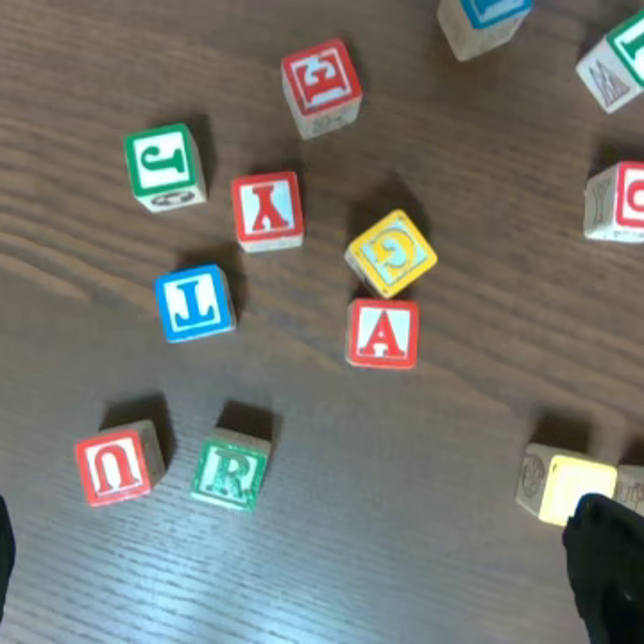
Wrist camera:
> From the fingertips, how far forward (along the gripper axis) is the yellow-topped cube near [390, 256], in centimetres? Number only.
17.7
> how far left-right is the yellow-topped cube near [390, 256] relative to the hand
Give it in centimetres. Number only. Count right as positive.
4.8
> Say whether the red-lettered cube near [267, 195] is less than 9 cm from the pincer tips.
Nope
